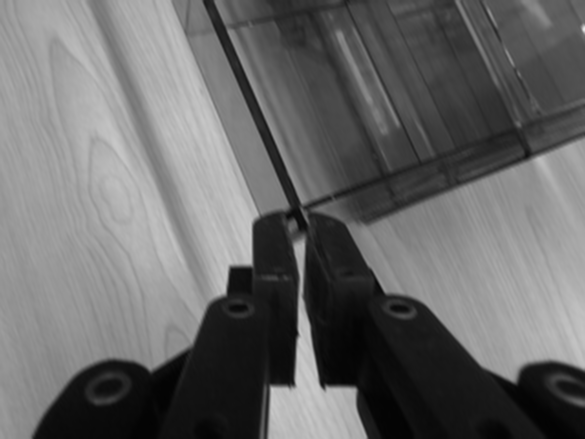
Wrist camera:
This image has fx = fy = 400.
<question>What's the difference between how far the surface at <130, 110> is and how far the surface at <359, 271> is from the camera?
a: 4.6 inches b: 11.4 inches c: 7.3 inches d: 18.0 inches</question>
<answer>a</answer>
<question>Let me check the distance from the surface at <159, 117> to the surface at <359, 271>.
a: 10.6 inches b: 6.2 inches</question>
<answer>b</answer>
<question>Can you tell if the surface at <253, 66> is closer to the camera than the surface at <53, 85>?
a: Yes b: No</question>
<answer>b</answer>
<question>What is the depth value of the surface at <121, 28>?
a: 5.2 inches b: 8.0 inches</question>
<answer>b</answer>
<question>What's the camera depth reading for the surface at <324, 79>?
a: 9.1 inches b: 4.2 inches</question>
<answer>a</answer>
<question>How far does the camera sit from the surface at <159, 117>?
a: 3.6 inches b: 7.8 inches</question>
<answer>b</answer>
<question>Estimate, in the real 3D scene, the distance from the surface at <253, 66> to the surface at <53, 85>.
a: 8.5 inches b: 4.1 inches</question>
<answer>b</answer>
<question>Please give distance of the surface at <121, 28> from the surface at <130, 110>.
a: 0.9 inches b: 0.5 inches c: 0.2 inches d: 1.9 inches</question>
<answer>d</answer>
